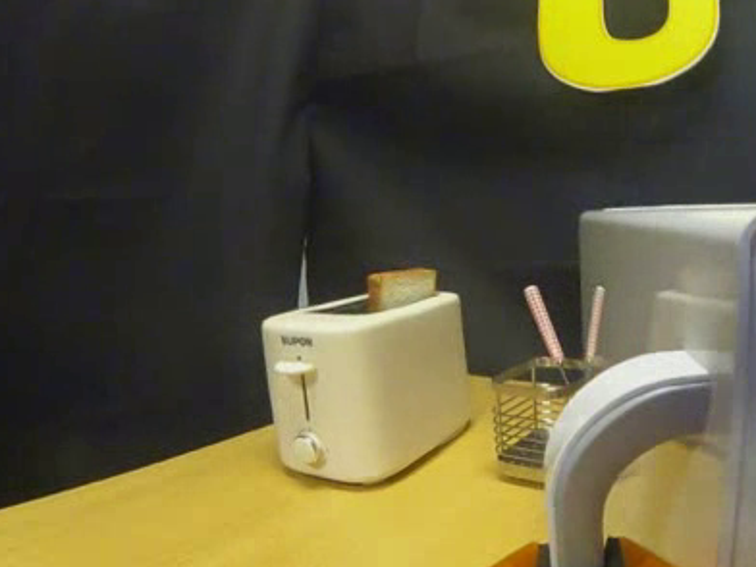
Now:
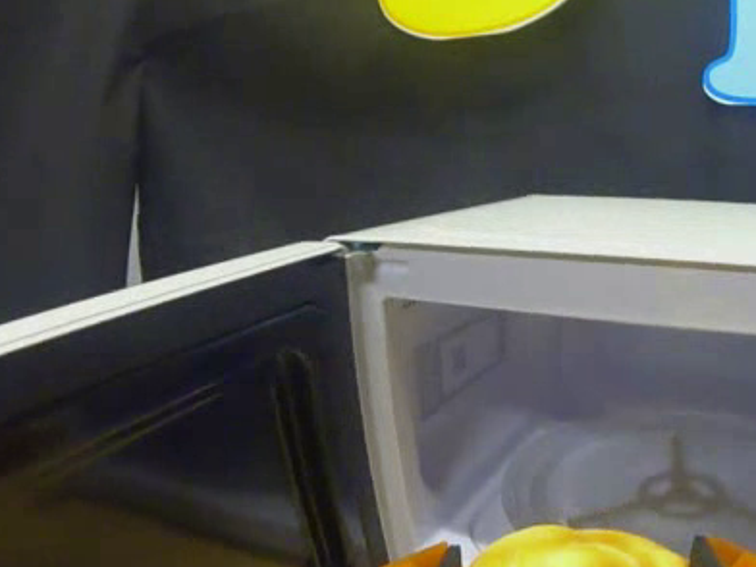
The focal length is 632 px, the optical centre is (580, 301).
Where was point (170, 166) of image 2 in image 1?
[343, 200]
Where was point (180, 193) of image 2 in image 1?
[354, 224]
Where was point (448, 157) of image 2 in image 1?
[611, 185]
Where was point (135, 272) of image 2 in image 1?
[305, 296]
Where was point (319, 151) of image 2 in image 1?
[494, 183]
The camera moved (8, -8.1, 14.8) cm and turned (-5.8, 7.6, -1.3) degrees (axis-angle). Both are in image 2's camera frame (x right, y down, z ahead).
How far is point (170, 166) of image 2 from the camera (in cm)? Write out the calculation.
Same point in image 1: (343, 200)
Lens distortion: too large to triangulate
Depth ~ 75.7 cm
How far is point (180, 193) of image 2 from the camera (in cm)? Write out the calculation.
Same point in image 1: (354, 224)
Lens distortion: too large to triangulate
Depth ~ 76.1 cm
